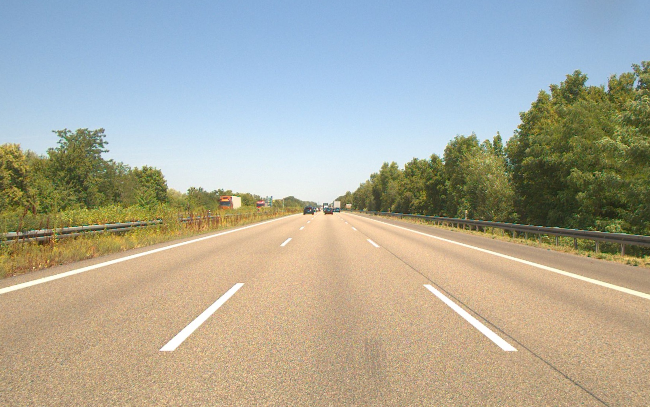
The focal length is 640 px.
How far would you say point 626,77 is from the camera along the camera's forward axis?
37.7 m

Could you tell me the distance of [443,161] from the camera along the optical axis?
62789 mm

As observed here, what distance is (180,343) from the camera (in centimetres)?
725

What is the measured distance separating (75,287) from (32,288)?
0.82m

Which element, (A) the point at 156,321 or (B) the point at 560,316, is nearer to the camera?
(A) the point at 156,321

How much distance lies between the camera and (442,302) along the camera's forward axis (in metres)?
10.6

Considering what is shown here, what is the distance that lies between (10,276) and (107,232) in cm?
925

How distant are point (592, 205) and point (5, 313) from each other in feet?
93.4

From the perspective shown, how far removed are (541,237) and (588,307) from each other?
886 inches

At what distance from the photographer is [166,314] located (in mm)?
9277

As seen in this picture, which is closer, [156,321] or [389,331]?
[389,331]

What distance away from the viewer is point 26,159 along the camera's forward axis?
6988 cm

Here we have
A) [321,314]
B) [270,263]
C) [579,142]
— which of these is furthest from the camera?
[579,142]

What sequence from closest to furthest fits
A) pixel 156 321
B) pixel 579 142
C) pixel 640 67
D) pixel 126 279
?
pixel 156 321 < pixel 126 279 < pixel 579 142 < pixel 640 67

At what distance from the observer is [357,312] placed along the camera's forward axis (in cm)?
945

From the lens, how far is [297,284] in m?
12.8

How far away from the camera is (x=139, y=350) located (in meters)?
6.94

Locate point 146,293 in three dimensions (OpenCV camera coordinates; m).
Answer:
(-3.17, 1.53, 11.46)

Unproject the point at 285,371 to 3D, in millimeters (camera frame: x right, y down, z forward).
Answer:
(-378, 1516, 6082)

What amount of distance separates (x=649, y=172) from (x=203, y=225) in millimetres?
24174

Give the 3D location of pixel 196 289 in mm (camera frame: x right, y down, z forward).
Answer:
(-2387, 1532, 11970)

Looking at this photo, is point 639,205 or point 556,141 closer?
point 639,205

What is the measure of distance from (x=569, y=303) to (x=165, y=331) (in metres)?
6.56
